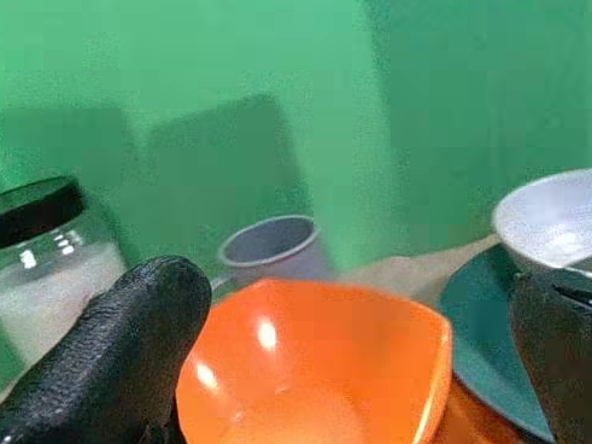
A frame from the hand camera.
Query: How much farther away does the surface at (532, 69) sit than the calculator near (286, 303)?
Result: not in frame
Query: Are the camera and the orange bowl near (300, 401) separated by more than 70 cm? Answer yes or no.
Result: no
